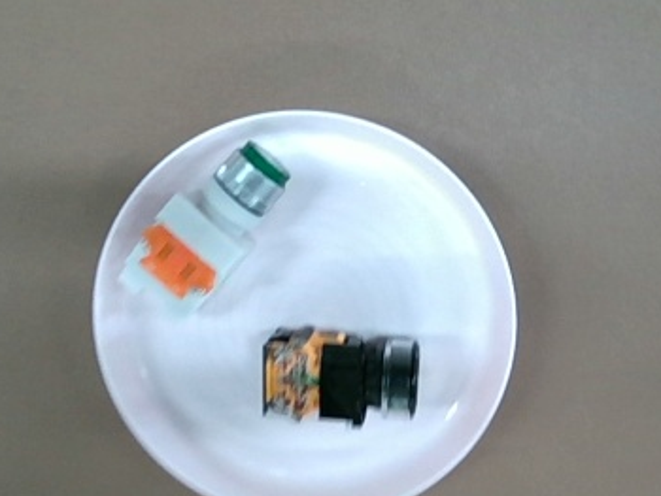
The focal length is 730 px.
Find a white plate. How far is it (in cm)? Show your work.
Pixel: (376, 244)
Opposite edges: (93, 316), (514, 316)
Size in the image = 514 - 93 = 421 px
Real size: about 18.4 cm
Distance from the camera = focal length * real size / size in the image = 730 * 18.4 / 421 = 31.9 cm
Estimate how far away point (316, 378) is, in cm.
31.2
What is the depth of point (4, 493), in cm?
35.5
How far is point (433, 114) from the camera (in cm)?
31.5
